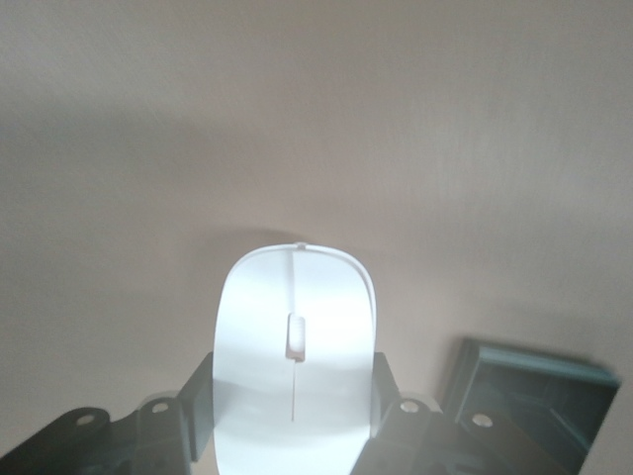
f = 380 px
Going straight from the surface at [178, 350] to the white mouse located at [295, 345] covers 2.8 inches.
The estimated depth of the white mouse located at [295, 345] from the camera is 5.2 inches.
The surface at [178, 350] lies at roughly 6.9 inches from the camera.
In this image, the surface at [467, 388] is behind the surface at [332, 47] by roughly 1.0 inches.
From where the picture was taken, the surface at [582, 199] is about 6.8 inches away.
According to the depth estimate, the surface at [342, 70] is 6.1 inches from the camera.
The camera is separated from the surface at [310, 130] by 6.3 inches.
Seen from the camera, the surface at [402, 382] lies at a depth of 7.3 inches.
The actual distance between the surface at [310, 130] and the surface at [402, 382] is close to 5.0 inches.
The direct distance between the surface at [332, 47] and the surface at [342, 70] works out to 0.4 inches.
